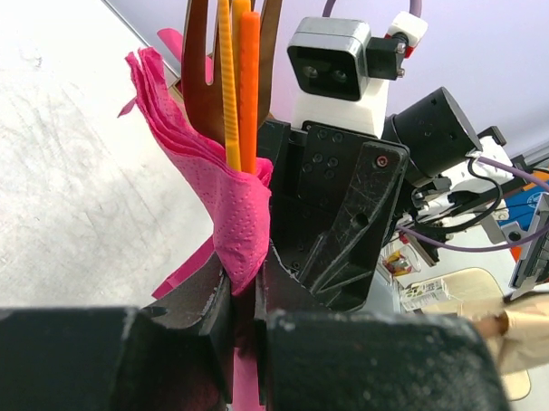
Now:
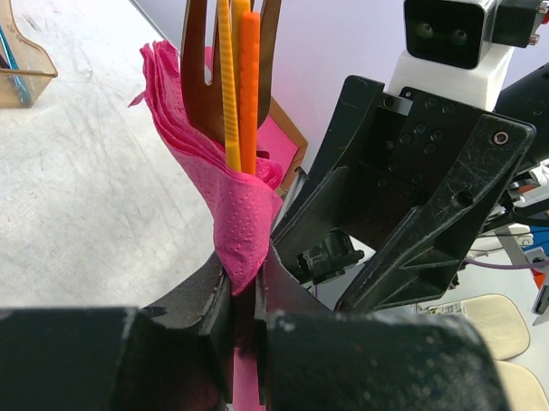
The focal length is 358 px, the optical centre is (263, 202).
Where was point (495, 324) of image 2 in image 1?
[475, 296]
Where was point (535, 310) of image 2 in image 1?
[512, 285]
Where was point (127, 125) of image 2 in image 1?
[84, 116]
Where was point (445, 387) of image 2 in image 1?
on the gripper
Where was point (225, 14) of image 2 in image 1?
moved
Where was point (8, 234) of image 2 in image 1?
out of view
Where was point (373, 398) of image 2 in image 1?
on the gripper
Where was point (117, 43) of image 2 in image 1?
[69, 26]
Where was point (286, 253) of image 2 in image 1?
hidden
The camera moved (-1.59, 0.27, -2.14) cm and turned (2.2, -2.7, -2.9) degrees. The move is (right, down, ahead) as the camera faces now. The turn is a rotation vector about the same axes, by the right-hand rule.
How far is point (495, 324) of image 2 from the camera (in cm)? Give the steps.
In image 1: (475, 296)
Lens distortion: small
Corrected for the turn = (475, 296) rotated by (-2.2, 2.7, 2.9) degrees = (495, 325)
Disparity in y = 325 - 324 = 1 px, too small to triangulate
Depth ≈ 213.9 cm
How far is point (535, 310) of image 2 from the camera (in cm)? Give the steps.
In image 1: (512, 285)
Lens distortion: small
Corrected for the turn = (512, 285) rotated by (-2.2, 2.7, 2.9) degrees = (536, 316)
Disparity in y = 316 - 310 = 6 px, too small to triangulate
Depth ≈ 62.3 cm
